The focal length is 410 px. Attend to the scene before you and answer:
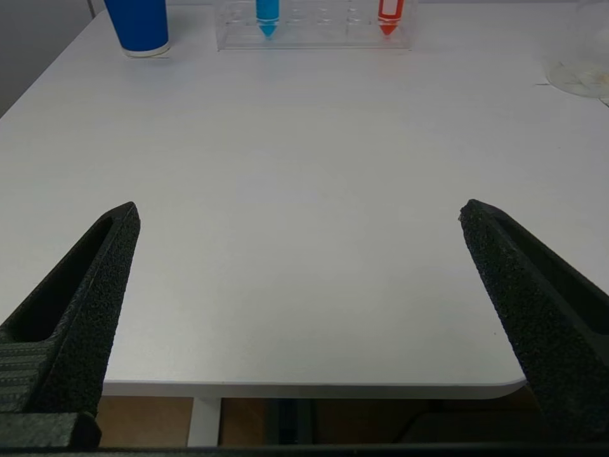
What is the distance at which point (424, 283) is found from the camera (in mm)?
266

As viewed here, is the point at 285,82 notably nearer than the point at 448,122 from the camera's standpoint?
No

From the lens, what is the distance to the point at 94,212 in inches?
11.73

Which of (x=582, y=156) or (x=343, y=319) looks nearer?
(x=343, y=319)

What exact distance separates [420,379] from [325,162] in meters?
0.194

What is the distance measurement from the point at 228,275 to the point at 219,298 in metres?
0.018

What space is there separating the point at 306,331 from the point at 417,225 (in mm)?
120

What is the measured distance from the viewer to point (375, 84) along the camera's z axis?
0.458 meters

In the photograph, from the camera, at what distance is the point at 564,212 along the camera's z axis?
1.050 ft

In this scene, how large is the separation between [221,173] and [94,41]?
360mm

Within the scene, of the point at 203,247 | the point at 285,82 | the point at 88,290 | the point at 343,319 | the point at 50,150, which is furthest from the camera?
the point at 285,82

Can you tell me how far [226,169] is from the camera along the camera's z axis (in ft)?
1.121

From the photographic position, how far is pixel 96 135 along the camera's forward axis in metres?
0.371

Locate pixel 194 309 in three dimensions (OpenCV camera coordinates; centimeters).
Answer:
(-6.7, 4.9, 24.4)

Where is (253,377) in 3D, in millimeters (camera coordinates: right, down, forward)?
(-27, 79, 216)

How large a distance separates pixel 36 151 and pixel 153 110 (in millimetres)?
116

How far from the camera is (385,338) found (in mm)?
238

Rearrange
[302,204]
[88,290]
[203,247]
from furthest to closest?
1. [302,204]
2. [203,247]
3. [88,290]

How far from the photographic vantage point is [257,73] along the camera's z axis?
0.472m

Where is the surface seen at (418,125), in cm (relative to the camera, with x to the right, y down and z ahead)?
(10.8, -9.8, 40.0)

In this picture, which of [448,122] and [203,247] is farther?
[448,122]

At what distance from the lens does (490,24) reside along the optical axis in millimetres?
604

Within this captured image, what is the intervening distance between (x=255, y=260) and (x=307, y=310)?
0.168ft
